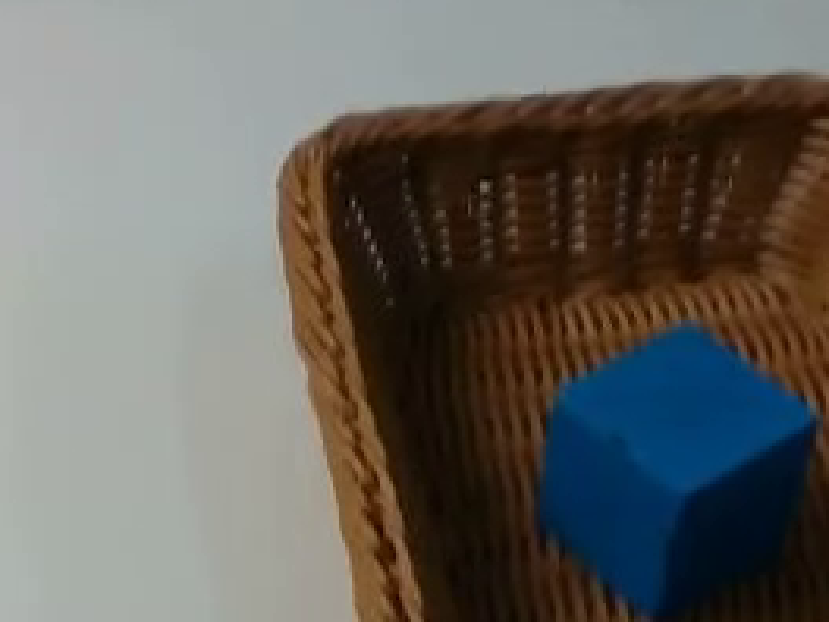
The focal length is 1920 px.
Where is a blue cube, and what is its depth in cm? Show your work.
Location: (673, 444)
Opposite edges: (599, 573), (747, 362)
Apparent size = sqrt((747 - 599)^2 + (573 - 362)^2) = 258 px
Real size: about 6.9 cm
Distance = focal length * real size / apparent size = 1920 * 6.9 / 258 = 51.3 cm
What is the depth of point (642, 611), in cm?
52.8
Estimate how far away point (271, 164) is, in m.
0.696
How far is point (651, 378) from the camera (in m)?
0.517
